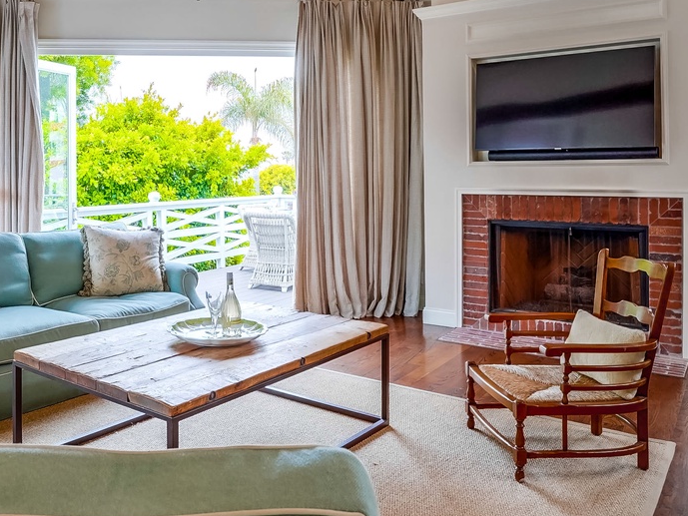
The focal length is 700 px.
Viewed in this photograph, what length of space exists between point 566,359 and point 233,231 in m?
5.14

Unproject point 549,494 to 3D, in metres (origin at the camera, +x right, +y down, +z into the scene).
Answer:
(0.67, 0.79, 2.68)

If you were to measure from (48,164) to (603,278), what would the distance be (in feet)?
13.0

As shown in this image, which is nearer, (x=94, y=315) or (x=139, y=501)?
(x=139, y=501)

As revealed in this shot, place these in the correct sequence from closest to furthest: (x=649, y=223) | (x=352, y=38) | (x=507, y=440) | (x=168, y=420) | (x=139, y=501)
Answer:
(x=139, y=501)
(x=168, y=420)
(x=507, y=440)
(x=649, y=223)
(x=352, y=38)

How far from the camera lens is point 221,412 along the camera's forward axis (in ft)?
10.6

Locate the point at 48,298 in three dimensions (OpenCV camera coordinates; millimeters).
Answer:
(-1625, 226, 3662)

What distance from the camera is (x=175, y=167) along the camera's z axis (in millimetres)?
10231

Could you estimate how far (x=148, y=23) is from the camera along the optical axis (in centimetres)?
493

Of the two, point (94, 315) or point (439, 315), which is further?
point (439, 315)

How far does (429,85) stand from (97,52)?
242cm

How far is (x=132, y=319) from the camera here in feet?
11.5

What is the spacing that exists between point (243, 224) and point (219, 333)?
15.6 feet

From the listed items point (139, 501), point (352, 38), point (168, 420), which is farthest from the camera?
point (352, 38)

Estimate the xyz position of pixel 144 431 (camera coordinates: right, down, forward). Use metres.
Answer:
(-0.87, 0.73, 2.99)

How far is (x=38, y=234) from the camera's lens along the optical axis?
3.89 m

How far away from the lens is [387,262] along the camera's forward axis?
5.44 metres

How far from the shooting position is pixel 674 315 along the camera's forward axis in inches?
175

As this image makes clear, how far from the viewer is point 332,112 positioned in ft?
17.2

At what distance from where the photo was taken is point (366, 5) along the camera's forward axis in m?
5.24

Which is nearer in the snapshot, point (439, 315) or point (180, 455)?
point (180, 455)

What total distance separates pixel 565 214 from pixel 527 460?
209 cm

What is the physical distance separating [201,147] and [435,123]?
20.5 feet
